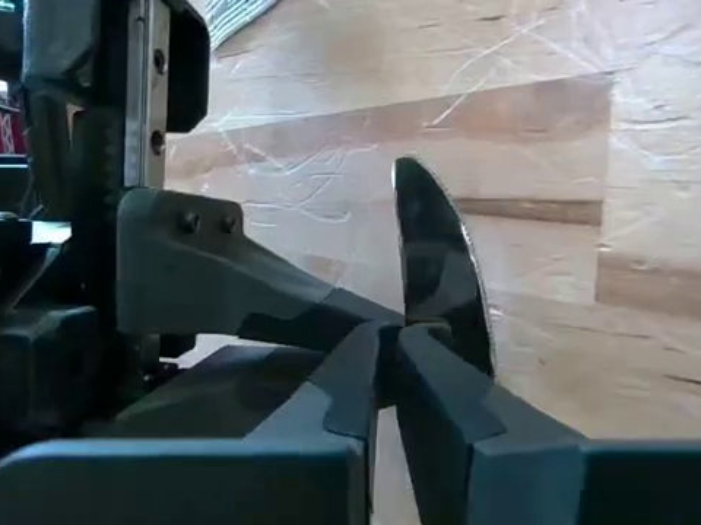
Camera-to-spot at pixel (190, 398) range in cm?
The spot at pixel (190, 398) sits about 9.1 cm away.
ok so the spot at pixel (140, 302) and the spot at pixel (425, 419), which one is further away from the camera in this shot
My answer is the spot at pixel (140, 302).
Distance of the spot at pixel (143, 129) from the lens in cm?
The spot at pixel (143, 129) sits about 12.7 cm away.
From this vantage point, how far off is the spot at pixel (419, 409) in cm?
Somewhere near 8.1 cm.
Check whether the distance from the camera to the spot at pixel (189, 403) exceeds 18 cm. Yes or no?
No
